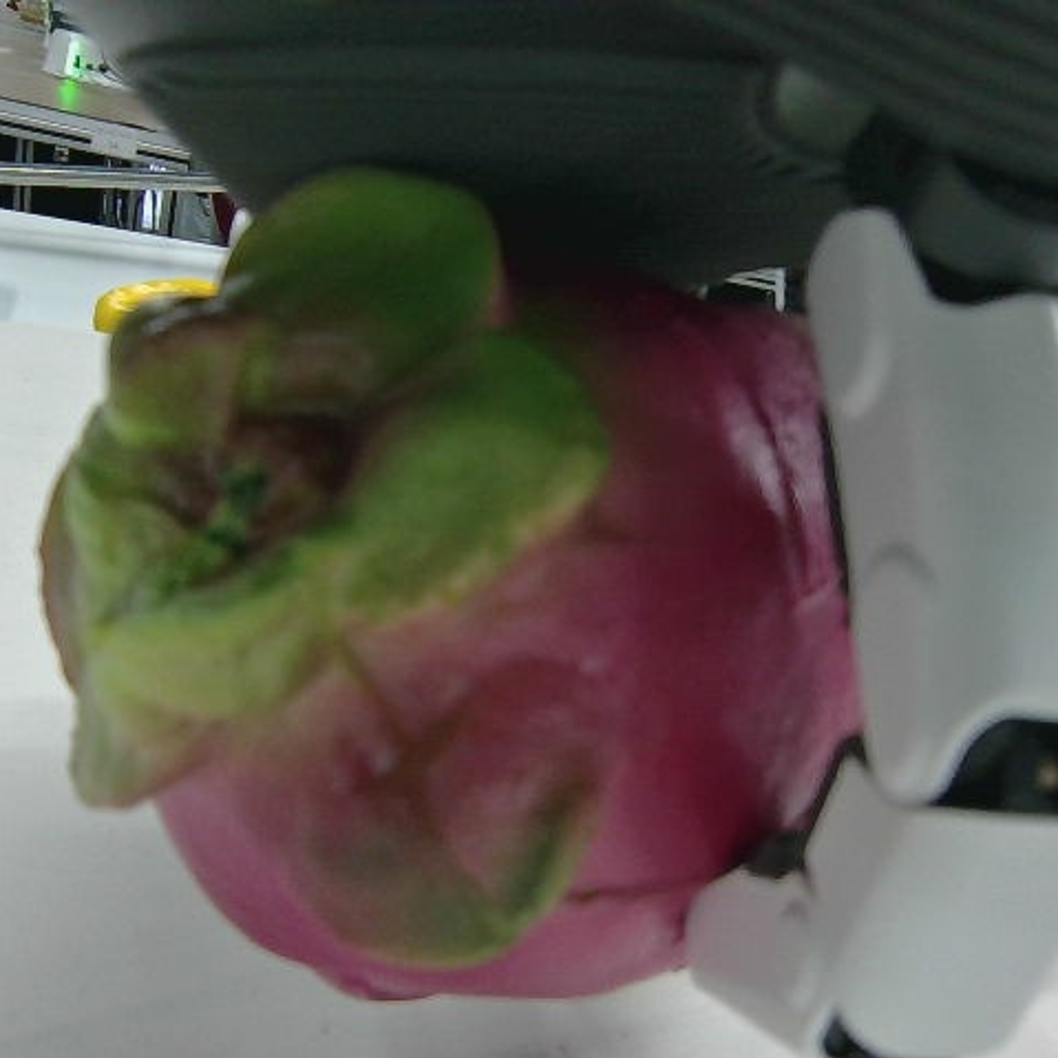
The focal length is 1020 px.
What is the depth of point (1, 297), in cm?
78.6
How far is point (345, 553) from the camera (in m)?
0.083
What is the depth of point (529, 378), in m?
0.087
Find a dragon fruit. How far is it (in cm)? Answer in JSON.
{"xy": [442, 579], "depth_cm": 8.4}
